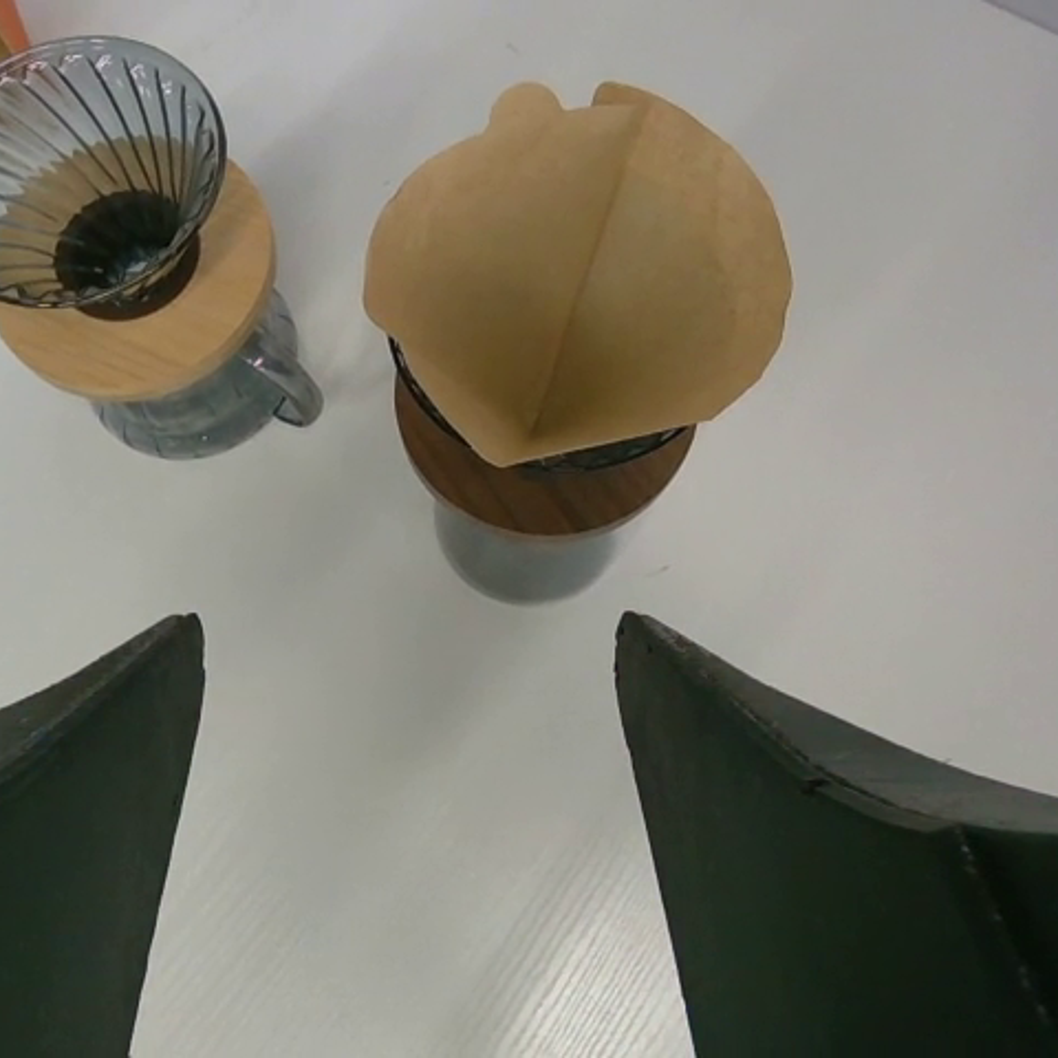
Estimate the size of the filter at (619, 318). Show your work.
Real size ~ 9.5 cm
Opposite edges: (465, 141), (709, 420)
Size in pixels = sqrt((709 - 465)**2 + (420 - 141)**2) = 371 px
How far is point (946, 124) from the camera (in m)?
0.457
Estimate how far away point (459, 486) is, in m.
0.277
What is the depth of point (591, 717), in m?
0.389
